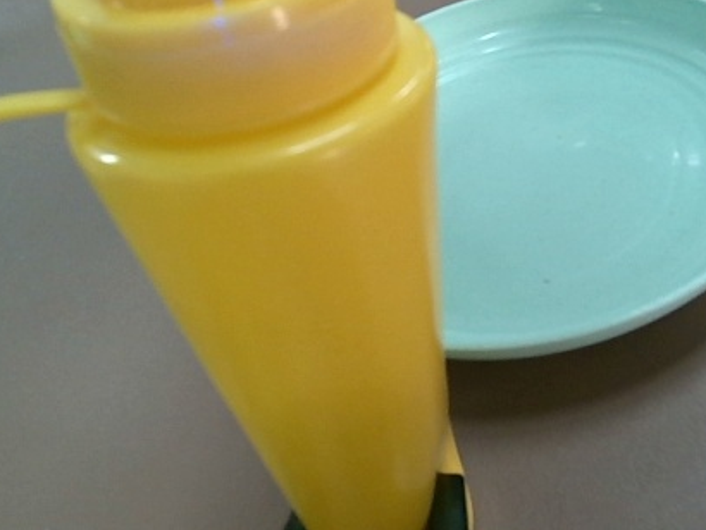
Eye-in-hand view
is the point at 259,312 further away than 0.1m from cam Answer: No
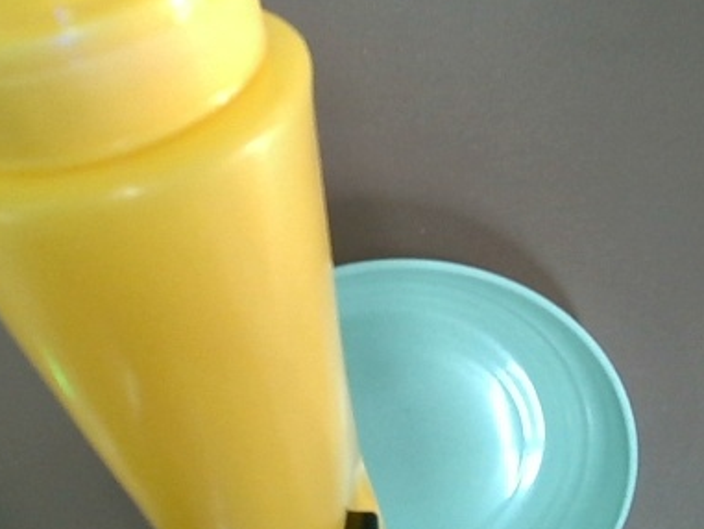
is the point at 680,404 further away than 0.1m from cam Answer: Yes
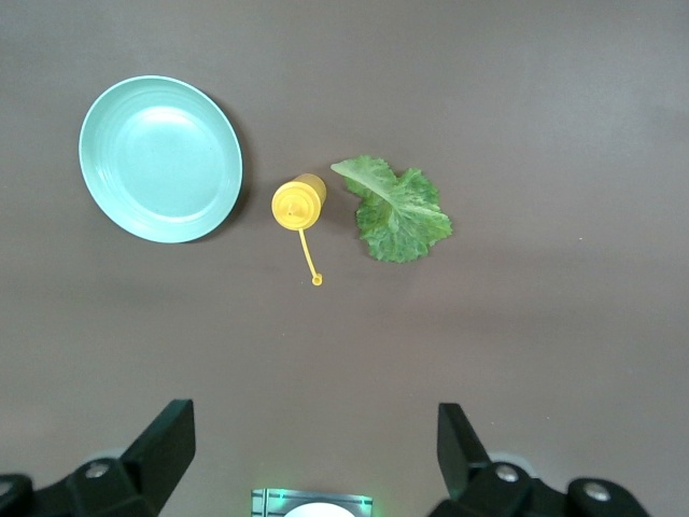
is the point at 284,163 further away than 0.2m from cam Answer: Yes
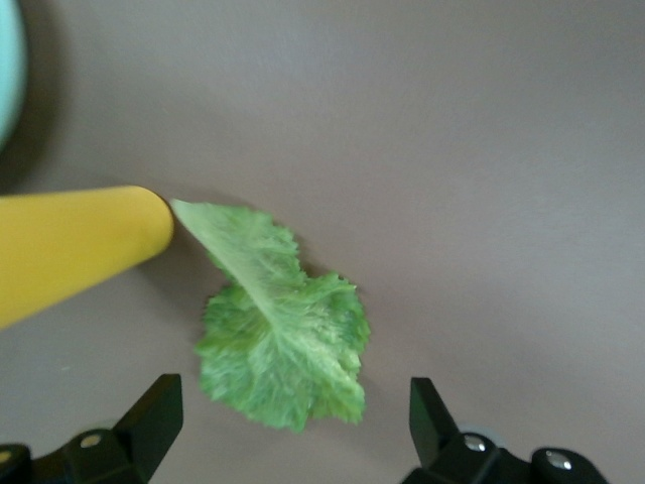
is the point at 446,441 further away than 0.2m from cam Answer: No
